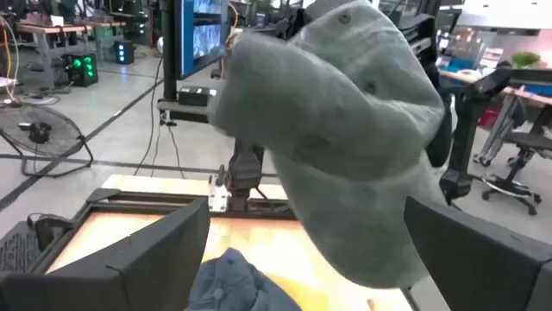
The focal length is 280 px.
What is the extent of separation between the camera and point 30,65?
4209 mm

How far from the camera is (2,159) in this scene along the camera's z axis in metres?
2.412

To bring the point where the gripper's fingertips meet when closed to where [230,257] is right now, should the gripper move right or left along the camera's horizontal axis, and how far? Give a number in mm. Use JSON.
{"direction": "left", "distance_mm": 84}

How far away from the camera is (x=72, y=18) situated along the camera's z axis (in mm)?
4730

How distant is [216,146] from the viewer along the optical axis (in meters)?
3.272

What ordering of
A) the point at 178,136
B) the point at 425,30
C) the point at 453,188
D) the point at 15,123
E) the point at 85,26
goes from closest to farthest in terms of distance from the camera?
the point at 425,30
the point at 453,188
the point at 15,123
the point at 178,136
the point at 85,26

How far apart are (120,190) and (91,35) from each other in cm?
597.2

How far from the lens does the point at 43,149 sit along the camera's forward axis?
7.434ft

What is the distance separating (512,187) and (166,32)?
3679 millimetres

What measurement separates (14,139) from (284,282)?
2701 millimetres

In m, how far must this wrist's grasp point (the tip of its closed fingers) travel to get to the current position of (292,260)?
0.588

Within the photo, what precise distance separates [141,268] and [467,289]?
0.085 meters

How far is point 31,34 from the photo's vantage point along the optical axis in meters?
4.204

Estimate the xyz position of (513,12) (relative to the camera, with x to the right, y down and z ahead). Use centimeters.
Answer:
(370.1, -229.5, 435.8)

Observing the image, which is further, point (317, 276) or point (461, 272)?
point (317, 276)

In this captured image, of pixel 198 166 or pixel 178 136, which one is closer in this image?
pixel 198 166

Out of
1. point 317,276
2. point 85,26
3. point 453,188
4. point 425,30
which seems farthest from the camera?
point 85,26

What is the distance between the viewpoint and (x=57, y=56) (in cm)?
445.3

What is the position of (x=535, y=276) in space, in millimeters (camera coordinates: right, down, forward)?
(53, 25, 58)

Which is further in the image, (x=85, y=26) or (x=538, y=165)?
(x=85, y=26)

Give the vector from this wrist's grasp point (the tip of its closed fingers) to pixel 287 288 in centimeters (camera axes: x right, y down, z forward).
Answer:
(0.7, 21.9, 40.3)

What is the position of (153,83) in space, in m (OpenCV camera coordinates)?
(-2.416, -1.460, 5.403)

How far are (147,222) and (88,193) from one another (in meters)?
1.859

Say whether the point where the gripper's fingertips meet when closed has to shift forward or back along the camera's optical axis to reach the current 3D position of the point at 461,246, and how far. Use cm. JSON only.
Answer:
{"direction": "back", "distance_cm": 3.2}

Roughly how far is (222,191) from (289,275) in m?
0.329

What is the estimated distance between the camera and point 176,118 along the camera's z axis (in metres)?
1.142

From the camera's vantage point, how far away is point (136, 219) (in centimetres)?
69.6
